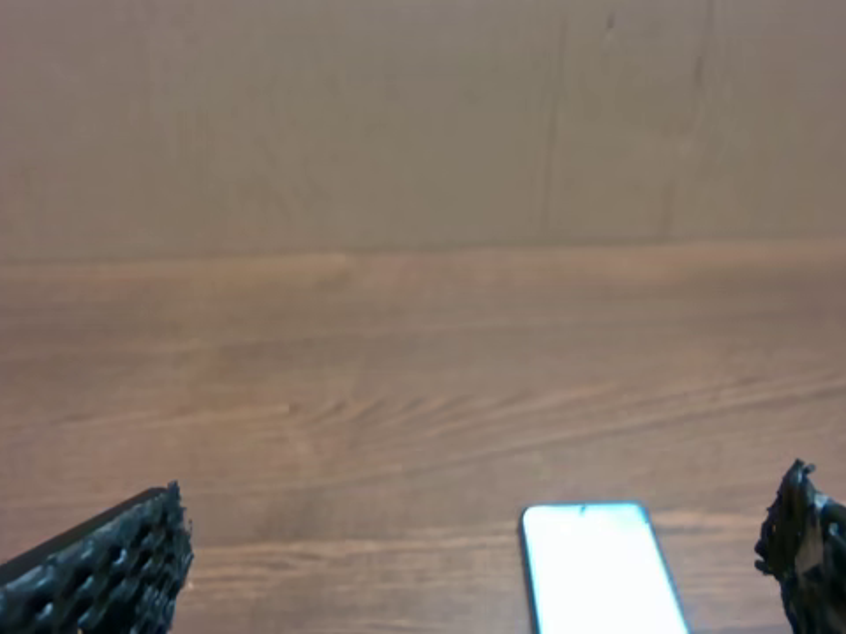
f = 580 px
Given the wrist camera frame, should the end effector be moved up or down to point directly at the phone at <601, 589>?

down

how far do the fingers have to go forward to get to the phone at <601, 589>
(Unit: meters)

0.142

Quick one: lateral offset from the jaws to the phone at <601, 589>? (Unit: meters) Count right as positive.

0.077

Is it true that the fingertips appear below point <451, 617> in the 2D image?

no

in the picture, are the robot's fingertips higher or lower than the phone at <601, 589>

higher

